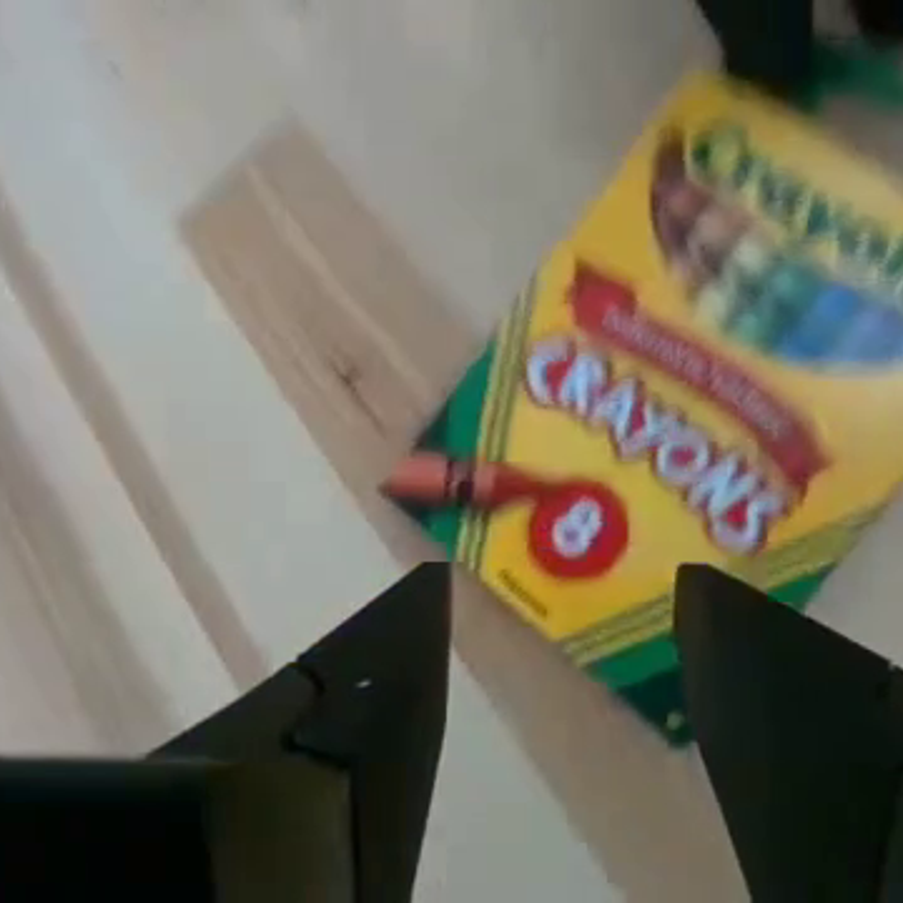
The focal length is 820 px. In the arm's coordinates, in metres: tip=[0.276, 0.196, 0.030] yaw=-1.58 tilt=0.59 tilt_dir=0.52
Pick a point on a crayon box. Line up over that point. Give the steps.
Crayon box: pixel (773, 312)
Where the gripper would land: (617, 587)
Gap right in the image ≈ 0.029 m
Gap up in the image ≈ 0.048 m
Image right, in the arm's axes = (cos(yaw), sin(yaw)) = (cos(-1.58), sin(-1.58)) = (-0.009, -1.000)
Image up, in the arm's axes = (-sin(yaw), cos(yaw)) = (1.000, -0.009)
Move = gap right × image right + gap up × image up = 0.029 × (-0.009, -1.000) + 0.048 × (1.000, -0.009) = (0.048, -0.029) m
Target = tip + move = (0.276, 0.196) + (0.048, -0.029) = (0.324, 0.167) m
Distance to move = √(0.048² + (-0.029)²) = 0.056 m
Lined up before moving (within 0.02 m)? 0.056 ≥ 0.02, so no
